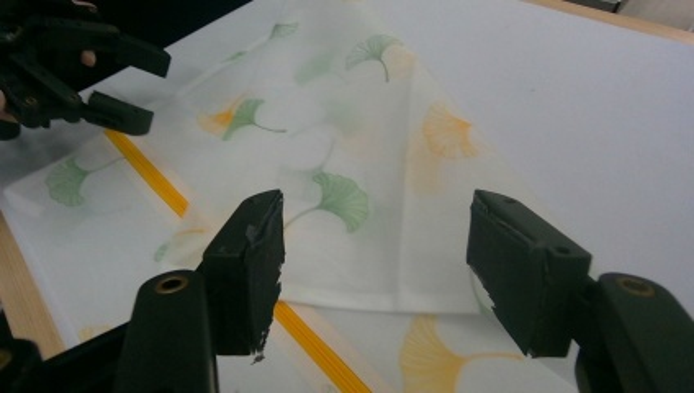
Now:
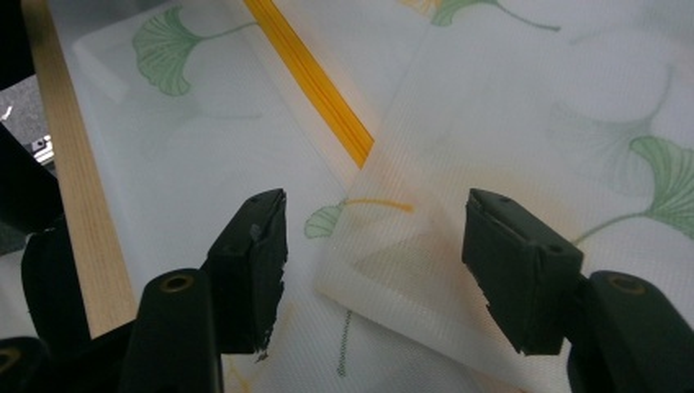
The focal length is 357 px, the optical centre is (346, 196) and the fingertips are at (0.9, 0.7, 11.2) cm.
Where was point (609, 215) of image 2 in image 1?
[303, 212]
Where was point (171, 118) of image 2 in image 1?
[73, 219]
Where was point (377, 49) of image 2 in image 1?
[193, 158]
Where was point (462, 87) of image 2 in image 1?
[236, 168]
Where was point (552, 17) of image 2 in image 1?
[283, 125]
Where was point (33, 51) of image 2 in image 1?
out of view
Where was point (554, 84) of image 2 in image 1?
[281, 158]
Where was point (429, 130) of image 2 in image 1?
[218, 191]
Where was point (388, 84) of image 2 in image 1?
[198, 174]
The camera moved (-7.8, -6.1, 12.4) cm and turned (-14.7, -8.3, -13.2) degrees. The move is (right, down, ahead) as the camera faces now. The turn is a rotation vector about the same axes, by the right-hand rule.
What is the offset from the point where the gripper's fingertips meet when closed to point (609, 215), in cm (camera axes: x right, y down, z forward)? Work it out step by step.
Match in image 1: (303, 212)
Lens distortion: small
Corrected for the turn = (303, 212) rotated by (14.7, 8.3, 13.2) degrees = (363, 116)
Disparity in x = 363 − 609 = -246 px
Pixels from centre = 363 − 346 = 17 px
Depth = (focal length × move right − pixels from centre × move ahead) ÷ disparity = (357 × (-7.8) − 17 × 12.4) ÷ (-246) = (-2784.6 − 210.8) ÷ (-246) = -2995.4 ÷ (-246) = 12.2 cm
Right of the camera = (x − centre x) × depth ÷ focal length = (609 − 346) × 12.2 ÷ 357 = 9.0 cm
Down from the camera = (y − centre y) × depth ÷ focal length = (215 − 196) × 12.2 ÷ 357 = 0.6 cm
From the fingertips = (right, down, depth) − fingertips = (9.0, 0.6, 12.2) − (0.9, 0.7, 11.2) = (8.1, -0.1, 1.0) cm
Would the fingertips close on that exact spot? no
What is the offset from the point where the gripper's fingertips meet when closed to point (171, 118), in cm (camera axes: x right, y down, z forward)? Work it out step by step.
Match in image 1: (73, 219)
Lens distortion: small
Corrected for the turn = (73, 219) rotated by (14.7, 8.3, 13.2) degrees = (151, 75)
Disparity in y = 75 − 118 = -43 px
Pixels from centre = 75 − 196 = -121 px
Depth = (focal length × move down − pixels from centre × move ahead) ÷ disparity = (357 × (-6.1) − (-121) × 12.4) ÷ (-43) = (-2177.7 − (-1500.4)) ÷ (-43) = -677.3 ÷ (-43) = 15.8 cm
Right of the camera = (x − centre x) × depth ÷ focal length = (171 − 346) × 15.8 ÷ 357 = -7.7 cm
Down from the camera = (y − centre y) × depth ÷ focal length = (118 − 196) × 15.8 ÷ 357 = -3.5 cm
From the fingertips = (right, down, depth) − fingertips = (-7.7, -3.5, 15.8) − (0.9, 0.7, 11.2) = (-8.6, -4.2, 4.6) cm
Would the fingertips close on that exact spot? no
